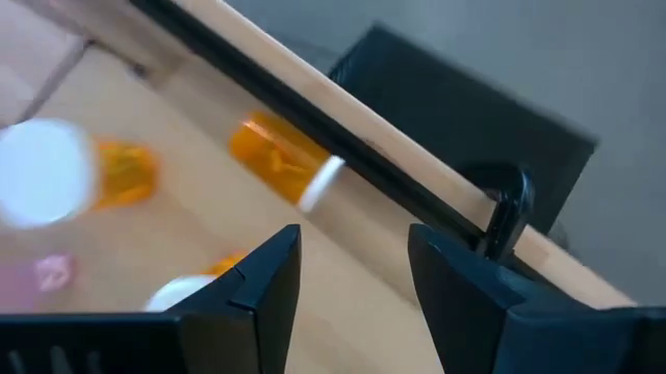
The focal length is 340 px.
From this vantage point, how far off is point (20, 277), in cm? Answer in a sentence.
Point (20, 277) appears at a camera distance of 21.4 centimetres.
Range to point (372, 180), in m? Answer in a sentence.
In camera coordinates, point (372, 180) has a depth of 0.238 metres.
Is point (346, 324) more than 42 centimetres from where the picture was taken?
No
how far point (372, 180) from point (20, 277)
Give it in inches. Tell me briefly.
Straight-line distance, point (372, 180) to point (20, 277): 9.3 inches.
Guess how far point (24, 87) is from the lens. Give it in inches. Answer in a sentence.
The distance between the lens and point (24, 87) is 10.1 inches.
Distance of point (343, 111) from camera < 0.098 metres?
No
